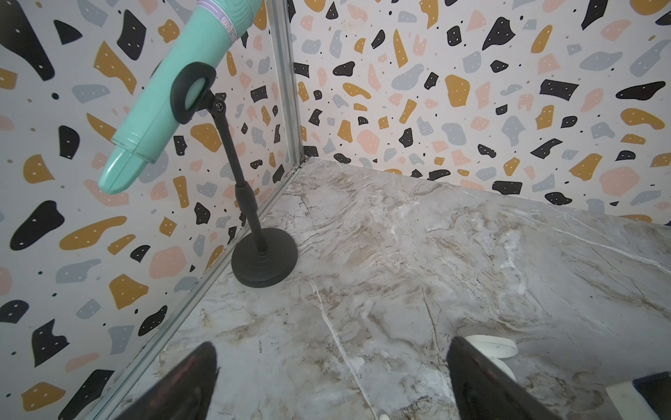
Query: The black stand at column 264, row 258 is on the left or the right of the end effector?
a. right
b. left
Result: b.
Query: What is the projected distance from the fingertips to the black stand at column 264, row 258 along the approach direction?
a. 22 inches
b. 10 inches
c. 46 inches
d. 98 inches
Result: b.
